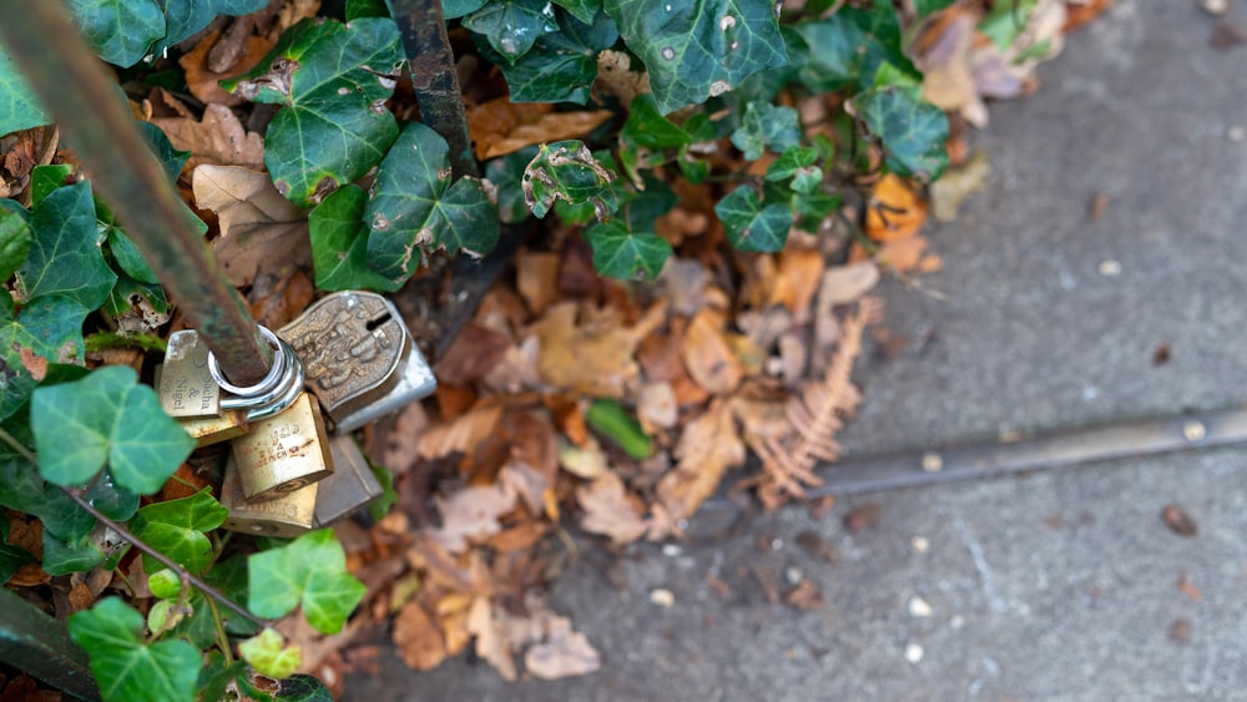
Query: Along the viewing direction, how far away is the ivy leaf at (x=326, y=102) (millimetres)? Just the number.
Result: 611
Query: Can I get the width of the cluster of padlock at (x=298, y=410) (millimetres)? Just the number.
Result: 110
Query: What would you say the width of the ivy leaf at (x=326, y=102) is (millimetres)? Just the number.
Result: 80
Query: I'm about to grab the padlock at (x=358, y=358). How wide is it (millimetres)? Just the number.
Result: 53
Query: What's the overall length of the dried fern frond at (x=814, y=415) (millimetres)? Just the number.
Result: 133
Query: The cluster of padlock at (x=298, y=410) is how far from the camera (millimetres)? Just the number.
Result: 589
